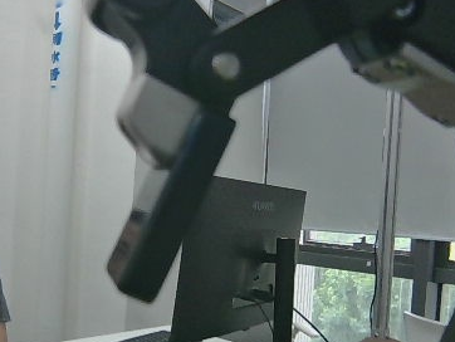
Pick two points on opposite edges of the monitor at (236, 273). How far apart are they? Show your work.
Physical size ≈ 31.4 cm
Edge pixels: (230, 331), (246, 181)
Apparent size = √((246 - 230)² + (331 - 181)²) = 151 px
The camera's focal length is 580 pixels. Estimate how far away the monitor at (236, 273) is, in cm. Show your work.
Depth = focal length × physical size / apparent size = 580 × 31.4 / 151 = 120.6 cm
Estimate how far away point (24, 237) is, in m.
2.608
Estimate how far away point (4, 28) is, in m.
2.486
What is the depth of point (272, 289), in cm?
134.4
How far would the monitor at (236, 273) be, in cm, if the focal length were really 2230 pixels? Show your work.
Depth = focal length × physical size / apparent size = 2230 × 31.4 / 151 = 463.7 cm
